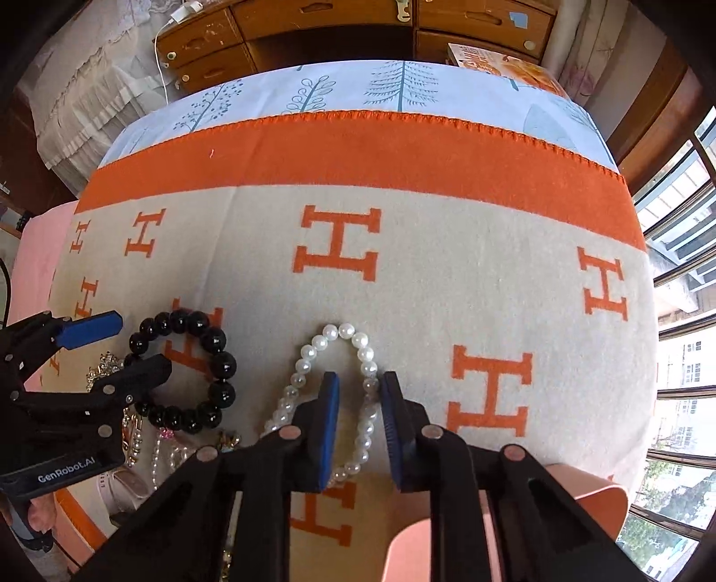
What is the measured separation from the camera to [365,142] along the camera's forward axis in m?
0.16

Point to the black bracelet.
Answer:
(188, 371)

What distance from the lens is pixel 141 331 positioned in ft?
0.45

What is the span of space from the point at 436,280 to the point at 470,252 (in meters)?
0.03

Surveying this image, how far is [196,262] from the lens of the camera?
155 mm

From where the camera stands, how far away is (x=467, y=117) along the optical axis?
16.2 cm

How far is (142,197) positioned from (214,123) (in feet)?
0.32

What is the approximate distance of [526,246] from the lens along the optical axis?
0.13 m

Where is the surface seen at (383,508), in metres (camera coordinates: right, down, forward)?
(0.013, 0.103, 0.113)

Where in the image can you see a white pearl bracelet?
(369,369)

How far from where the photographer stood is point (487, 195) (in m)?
0.14

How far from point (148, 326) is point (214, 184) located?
0.11 m

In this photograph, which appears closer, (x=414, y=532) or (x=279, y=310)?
(x=414, y=532)

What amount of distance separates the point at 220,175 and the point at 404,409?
0.654 ft

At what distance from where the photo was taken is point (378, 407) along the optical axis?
125 mm

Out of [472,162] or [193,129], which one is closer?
[472,162]

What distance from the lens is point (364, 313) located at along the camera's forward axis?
13.6 centimetres

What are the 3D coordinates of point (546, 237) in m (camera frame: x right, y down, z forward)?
(0.114, -0.043, 0.134)

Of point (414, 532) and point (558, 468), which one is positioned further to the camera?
point (558, 468)

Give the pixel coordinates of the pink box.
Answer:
(606, 506)
